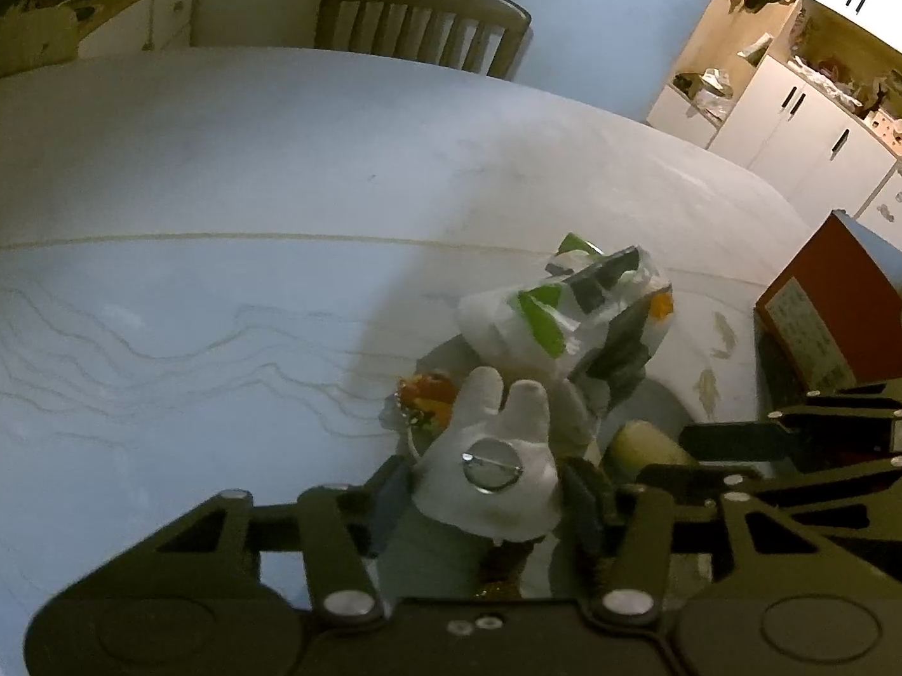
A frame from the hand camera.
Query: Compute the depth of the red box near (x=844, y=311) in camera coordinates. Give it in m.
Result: Looks like 0.271 meters.
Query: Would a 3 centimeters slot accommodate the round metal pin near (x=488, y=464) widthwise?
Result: yes
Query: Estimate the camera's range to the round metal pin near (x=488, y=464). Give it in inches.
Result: It's 5.6 inches away.
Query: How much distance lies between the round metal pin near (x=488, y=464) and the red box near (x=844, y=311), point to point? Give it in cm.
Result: Looks like 29.3 centimeters.
